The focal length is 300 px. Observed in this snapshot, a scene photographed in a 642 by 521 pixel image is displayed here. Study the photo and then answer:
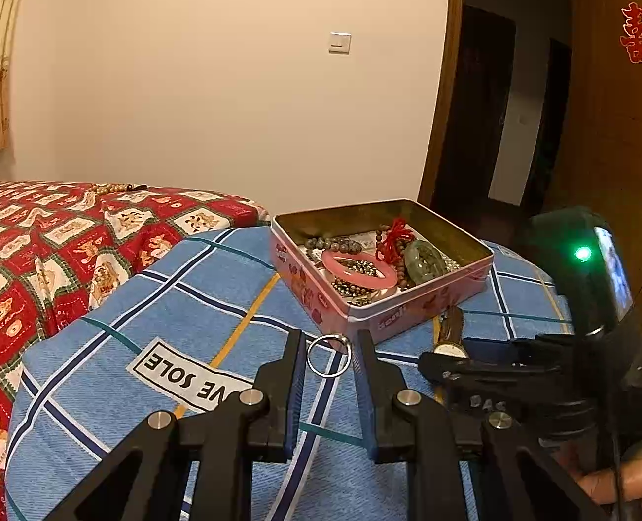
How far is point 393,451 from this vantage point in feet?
0.210

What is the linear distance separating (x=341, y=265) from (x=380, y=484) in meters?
0.193

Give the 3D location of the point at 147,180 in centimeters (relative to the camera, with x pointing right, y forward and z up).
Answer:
(-96.2, 144.0, 44.2)

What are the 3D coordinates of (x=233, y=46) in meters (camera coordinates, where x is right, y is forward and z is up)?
(-0.396, 1.073, 0.964)

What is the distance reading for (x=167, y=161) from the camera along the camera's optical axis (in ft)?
4.515

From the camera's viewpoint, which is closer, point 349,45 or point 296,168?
point 349,45

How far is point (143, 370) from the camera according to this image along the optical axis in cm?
16.7

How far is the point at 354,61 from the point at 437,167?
0.592 metres

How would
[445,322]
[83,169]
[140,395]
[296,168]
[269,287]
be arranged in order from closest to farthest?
1. [140,395]
2. [445,322]
3. [269,287]
4. [296,168]
5. [83,169]

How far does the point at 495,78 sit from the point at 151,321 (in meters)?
3.207

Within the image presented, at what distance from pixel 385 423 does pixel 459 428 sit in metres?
0.021

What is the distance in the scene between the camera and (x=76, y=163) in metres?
1.423

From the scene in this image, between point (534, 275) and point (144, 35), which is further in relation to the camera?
point (144, 35)

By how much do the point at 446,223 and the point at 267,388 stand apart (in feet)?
1.048

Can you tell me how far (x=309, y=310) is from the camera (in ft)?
0.823

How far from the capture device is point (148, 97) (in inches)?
47.66

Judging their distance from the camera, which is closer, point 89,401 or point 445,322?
point 89,401

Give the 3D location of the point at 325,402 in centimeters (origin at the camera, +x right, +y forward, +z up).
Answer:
(0.2, 18.0, -9.1)

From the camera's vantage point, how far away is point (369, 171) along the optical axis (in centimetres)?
129.7

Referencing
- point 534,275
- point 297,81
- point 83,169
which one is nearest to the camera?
point 534,275

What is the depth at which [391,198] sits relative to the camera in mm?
1344

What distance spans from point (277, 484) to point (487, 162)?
10.406 feet

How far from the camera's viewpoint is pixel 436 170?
1.246m
